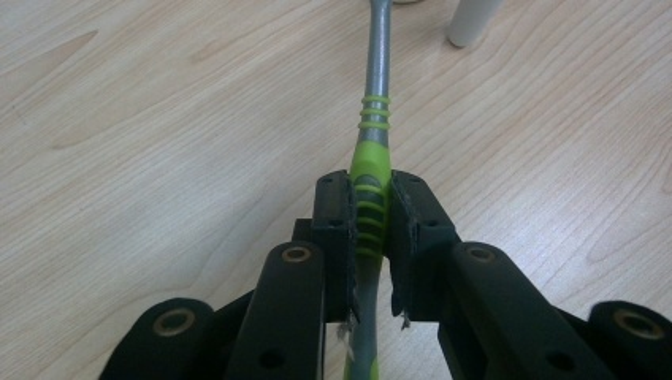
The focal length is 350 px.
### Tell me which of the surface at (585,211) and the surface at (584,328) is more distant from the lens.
the surface at (585,211)

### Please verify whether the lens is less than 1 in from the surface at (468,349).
nope

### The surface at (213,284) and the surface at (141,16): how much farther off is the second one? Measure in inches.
around 1.3 in

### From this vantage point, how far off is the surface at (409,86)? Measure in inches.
around 7.8 in

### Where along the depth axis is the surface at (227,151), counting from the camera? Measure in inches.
around 7.5 in

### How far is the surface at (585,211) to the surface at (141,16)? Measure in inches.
around 11.0 in

